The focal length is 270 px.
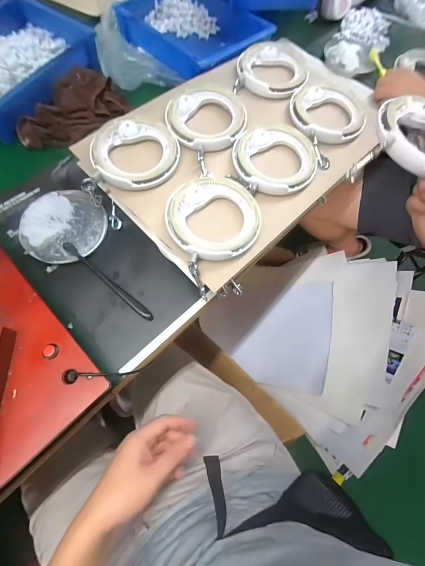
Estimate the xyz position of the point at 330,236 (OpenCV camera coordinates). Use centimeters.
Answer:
(36.0, -14.0, 83.2)

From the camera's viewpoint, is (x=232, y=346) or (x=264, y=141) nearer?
(x=264, y=141)

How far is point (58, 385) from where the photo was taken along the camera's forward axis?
0.32m

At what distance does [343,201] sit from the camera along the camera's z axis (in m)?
0.71

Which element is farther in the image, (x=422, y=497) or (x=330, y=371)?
(x=330, y=371)

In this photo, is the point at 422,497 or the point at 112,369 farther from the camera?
the point at 422,497

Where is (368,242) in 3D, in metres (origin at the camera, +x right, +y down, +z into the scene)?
(0.599, -0.156, 1.049)

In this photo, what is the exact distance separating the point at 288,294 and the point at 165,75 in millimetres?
690

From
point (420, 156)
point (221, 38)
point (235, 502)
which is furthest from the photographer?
point (221, 38)

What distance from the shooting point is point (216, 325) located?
0.97 m

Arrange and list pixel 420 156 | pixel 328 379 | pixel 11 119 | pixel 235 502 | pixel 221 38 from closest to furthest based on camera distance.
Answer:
pixel 420 156, pixel 235 502, pixel 11 119, pixel 221 38, pixel 328 379

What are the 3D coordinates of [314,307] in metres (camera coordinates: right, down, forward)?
(0.318, 0.076, 0.857)

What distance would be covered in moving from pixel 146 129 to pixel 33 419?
43.9 centimetres

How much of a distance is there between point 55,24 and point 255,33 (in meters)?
0.43

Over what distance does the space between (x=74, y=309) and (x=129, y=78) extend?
0.49 metres

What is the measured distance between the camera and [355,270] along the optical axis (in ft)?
2.62

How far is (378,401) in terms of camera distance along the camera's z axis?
63.4cm

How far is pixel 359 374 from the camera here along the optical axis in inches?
27.17

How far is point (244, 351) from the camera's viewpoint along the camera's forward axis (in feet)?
3.10

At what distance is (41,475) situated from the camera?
0.48 meters

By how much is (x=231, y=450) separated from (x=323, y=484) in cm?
15.0

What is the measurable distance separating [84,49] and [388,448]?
1018 mm

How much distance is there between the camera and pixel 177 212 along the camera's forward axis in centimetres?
38.6
